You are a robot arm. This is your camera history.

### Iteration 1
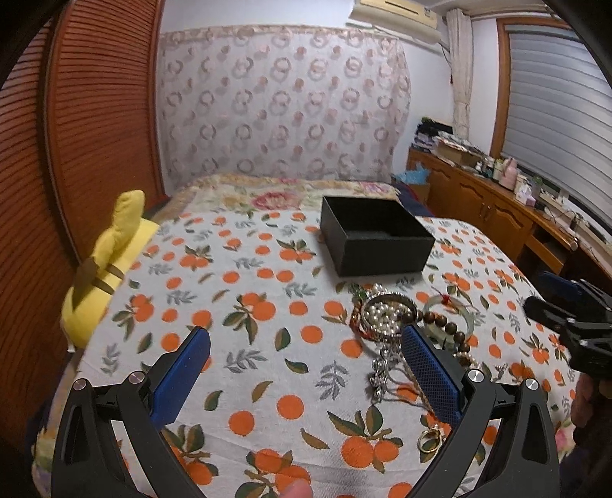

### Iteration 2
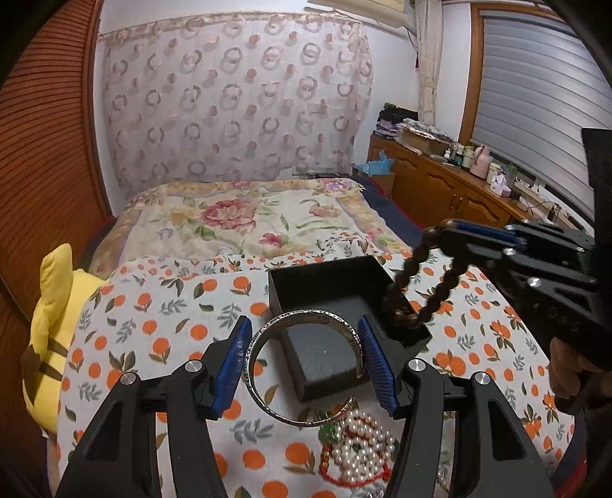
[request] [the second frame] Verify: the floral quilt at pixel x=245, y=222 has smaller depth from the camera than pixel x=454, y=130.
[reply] yes
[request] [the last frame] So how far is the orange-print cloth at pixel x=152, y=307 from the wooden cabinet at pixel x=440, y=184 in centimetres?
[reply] The estimated distance from the wooden cabinet at pixel x=440, y=184 to the orange-print cloth at pixel x=152, y=307 is 171.3 centimeters.
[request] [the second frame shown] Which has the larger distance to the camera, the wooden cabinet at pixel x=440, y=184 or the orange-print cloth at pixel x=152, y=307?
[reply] Of the wooden cabinet at pixel x=440, y=184 and the orange-print cloth at pixel x=152, y=307, the camera is farther from the wooden cabinet.
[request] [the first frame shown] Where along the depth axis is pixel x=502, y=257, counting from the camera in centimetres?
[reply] Pixel x=502, y=257 is at a depth of 36.9 centimeters.
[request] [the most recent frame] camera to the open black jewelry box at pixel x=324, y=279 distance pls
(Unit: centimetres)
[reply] The distance between the lens and the open black jewelry box at pixel x=324, y=279 is 27.7 centimeters.
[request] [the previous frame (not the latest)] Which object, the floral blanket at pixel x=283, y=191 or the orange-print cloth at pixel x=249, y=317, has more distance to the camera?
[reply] From the camera's viewpoint, the farther of the floral blanket at pixel x=283, y=191 and the orange-print cloth at pixel x=249, y=317 is the floral blanket.
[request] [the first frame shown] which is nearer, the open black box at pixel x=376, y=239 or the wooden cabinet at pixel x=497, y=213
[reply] In the depth comparison of the open black box at pixel x=376, y=239 and the wooden cabinet at pixel x=497, y=213, the closer one is the open black box.
